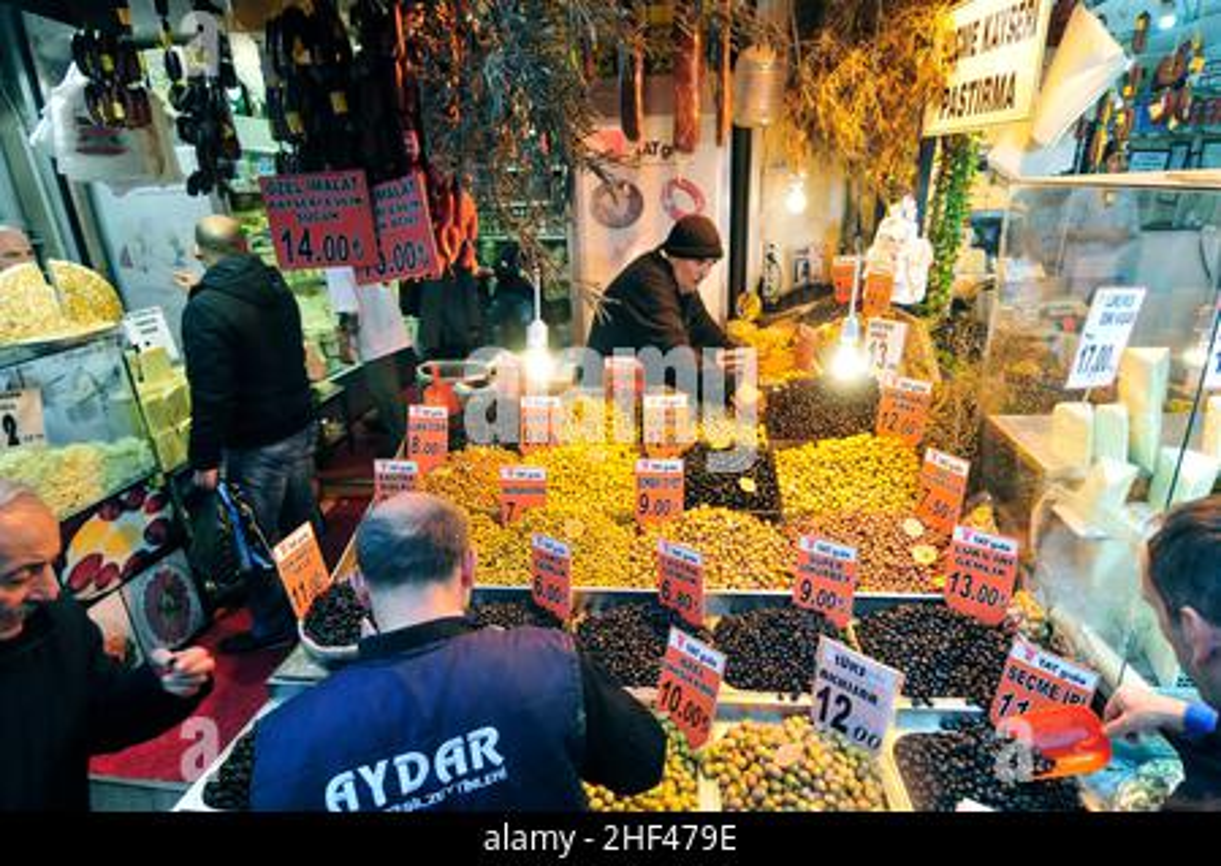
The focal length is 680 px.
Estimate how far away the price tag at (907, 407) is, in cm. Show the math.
Endpoints: (909, 377), (898, 438)
True span: about 28.5 cm
Apparent span = sqrt((909 - 898)^2 + (438 - 377)^2) = 62 px
Distance from the camera = focal length * true span / apparent span = 680 * 28.5 / 62 = 312.6 cm
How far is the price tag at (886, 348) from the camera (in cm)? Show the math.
Endpoints: (882, 317), (882, 378)
True span: about 33.5 cm
Apparent span = 378 - 317 = 61 px
Distance from the camera = focal length * true span / apparent span = 680 * 33.5 / 61 = 373.4 cm
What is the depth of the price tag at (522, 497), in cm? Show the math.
Endpoints: (510, 465), (510, 522)
True span: about 23.1 cm
Apparent span = 522 - 465 = 57 px
Distance from the camera = focal length * true span / apparent span = 680 * 23.1 / 57 = 275.6 cm
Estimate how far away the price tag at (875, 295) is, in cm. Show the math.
Endpoints: (877, 272), (877, 316)
True span: about 27.4 cm
Apparent span = 316 - 272 = 44 px
Distance from the camera = focal length * true span / apparent span = 680 * 27.4 / 44 = 423.5 cm
